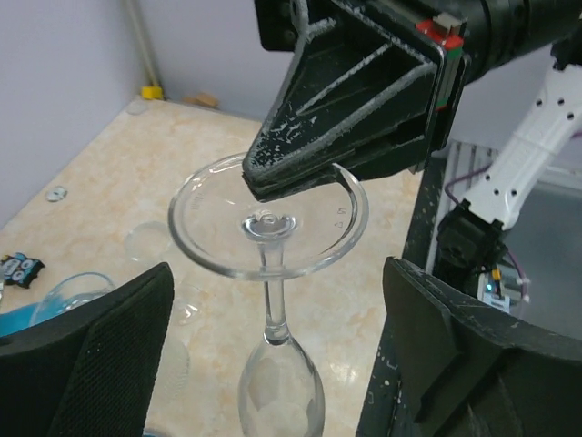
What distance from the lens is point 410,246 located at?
674 millimetres

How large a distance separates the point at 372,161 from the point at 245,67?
788mm

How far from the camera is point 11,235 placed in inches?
27.74

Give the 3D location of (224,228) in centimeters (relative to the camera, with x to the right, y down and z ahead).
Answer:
(-2.3, 0.3, 13.6)

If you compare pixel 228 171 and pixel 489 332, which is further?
pixel 228 171

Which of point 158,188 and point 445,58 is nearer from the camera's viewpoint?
point 445,58

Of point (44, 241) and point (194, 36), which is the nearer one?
point (44, 241)

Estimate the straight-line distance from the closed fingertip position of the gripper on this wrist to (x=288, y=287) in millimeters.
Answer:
490

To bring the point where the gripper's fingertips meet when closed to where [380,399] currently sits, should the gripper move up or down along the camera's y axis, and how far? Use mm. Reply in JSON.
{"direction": "down", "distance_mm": 221}

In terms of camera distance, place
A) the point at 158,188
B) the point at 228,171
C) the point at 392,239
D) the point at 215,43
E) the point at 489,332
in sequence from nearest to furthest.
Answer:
the point at 489,332, the point at 228,171, the point at 392,239, the point at 158,188, the point at 215,43

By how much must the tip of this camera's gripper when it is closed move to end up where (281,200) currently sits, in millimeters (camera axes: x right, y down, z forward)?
(-1, -26, 2)

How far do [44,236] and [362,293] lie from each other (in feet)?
1.89

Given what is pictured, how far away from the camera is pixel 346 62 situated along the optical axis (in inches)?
7.00

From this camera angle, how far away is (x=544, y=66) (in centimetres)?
65.2

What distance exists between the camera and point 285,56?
0.82m

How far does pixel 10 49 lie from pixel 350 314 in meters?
0.71

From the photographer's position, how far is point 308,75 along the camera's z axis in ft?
0.57

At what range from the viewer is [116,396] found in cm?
9.3

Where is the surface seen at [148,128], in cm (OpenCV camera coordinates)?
(-32.4, -20.4, 88.5)

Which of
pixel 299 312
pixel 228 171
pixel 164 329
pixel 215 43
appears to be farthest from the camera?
pixel 215 43

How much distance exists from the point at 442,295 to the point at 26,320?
33.3cm

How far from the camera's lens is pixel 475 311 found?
0.09 m

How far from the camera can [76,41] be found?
76.3cm

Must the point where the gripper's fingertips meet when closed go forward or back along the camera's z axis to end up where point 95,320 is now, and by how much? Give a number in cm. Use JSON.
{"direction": "back", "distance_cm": 6.2}

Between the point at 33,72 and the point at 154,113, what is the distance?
267 mm

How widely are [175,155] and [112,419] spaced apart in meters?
0.79

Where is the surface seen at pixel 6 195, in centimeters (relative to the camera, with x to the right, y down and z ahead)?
(-52.7, -4.3, 71.0)
